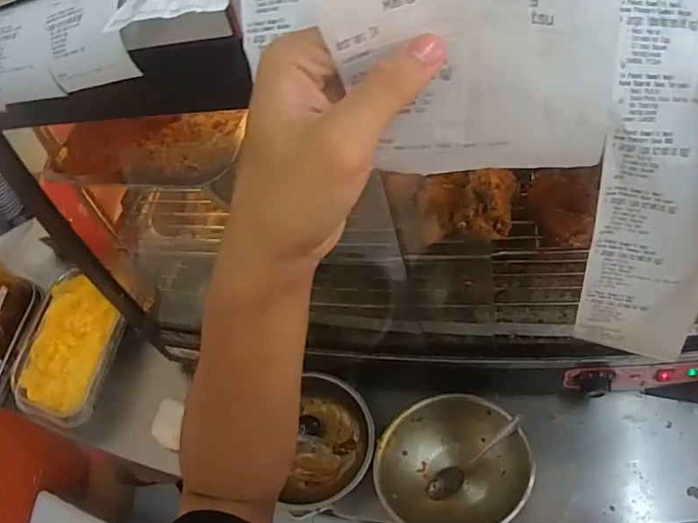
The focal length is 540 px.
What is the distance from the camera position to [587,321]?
336 mm

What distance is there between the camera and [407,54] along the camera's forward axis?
0.189 m

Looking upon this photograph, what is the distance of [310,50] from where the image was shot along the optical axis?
0.190 metres

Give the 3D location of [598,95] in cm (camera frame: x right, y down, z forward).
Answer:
(9.6, -6.2, 18.6)

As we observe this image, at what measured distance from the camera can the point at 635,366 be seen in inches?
24.79

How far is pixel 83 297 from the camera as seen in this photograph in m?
0.930

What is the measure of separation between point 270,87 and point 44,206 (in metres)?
0.497

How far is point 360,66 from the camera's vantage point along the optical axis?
0.199m

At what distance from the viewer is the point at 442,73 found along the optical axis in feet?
0.670

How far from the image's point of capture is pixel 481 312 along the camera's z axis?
680 mm

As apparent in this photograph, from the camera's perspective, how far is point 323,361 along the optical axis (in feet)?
2.527

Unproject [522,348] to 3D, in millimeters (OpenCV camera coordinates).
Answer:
(214, 113, 651)

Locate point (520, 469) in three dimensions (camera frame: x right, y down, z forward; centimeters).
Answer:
(21.8, 28.6, 66.7)
